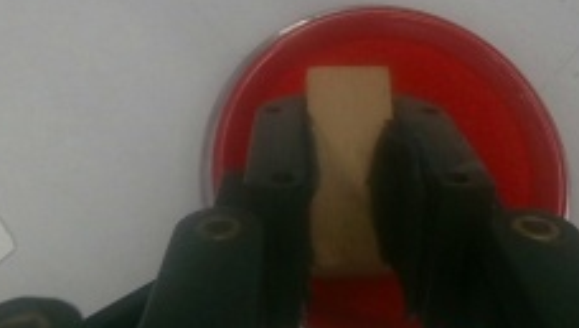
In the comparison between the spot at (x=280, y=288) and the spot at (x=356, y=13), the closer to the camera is the spot at (x=280, y=288).
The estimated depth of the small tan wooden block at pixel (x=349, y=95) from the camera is 0.094 meters.
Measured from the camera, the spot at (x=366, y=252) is 0.092 meters away.
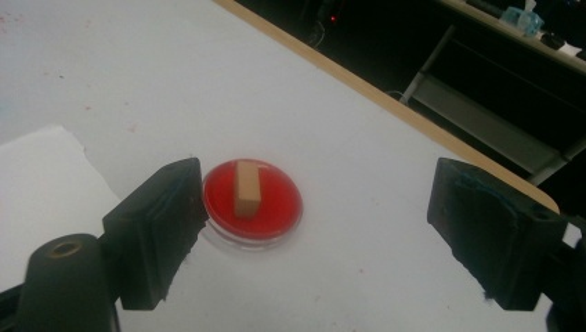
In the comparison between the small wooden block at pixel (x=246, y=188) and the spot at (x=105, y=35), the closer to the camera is the small wooden block at pixel (x=246, y=188).
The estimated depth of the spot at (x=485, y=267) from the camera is 0.075 meters.
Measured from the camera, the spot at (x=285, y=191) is 0.245 meters away.
